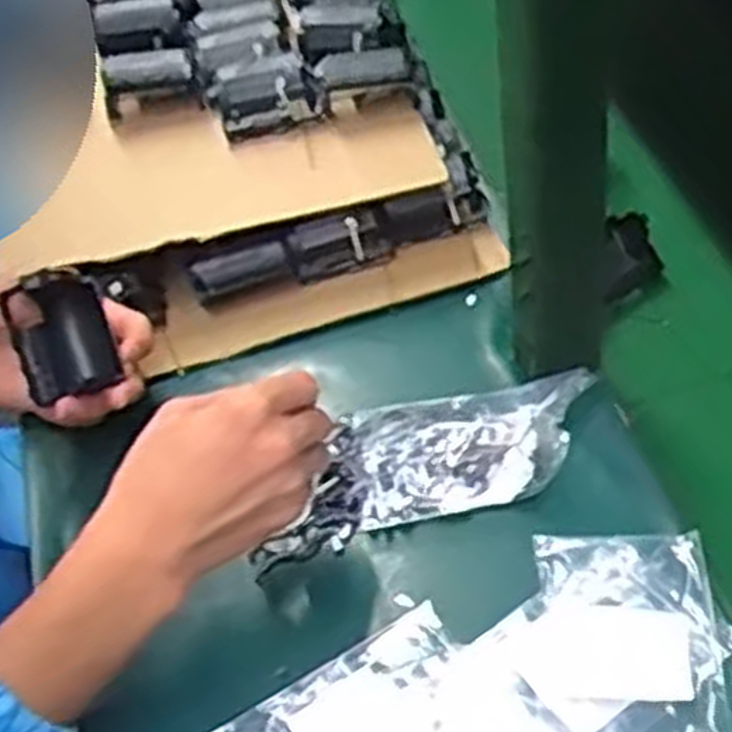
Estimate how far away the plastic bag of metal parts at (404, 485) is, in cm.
65.5
